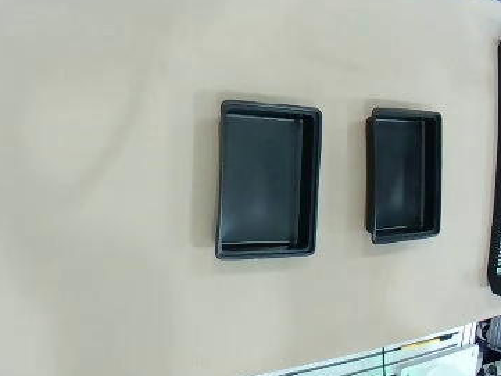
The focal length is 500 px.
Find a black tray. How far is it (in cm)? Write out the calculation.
Pixel: (271, 142)
Endpoints: (265, 257), (271, 105)
Apparent size = √((271 - 265)² + (257 - 105)²) = 152 px
Actual size ≈ 18.9 cm
Distance = focal length · actual size / apparent size = 500 · 18.9 / 152 = 62.2 cm
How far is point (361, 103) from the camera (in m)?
0.666
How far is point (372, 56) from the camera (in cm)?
66.0
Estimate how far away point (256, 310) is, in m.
0.662
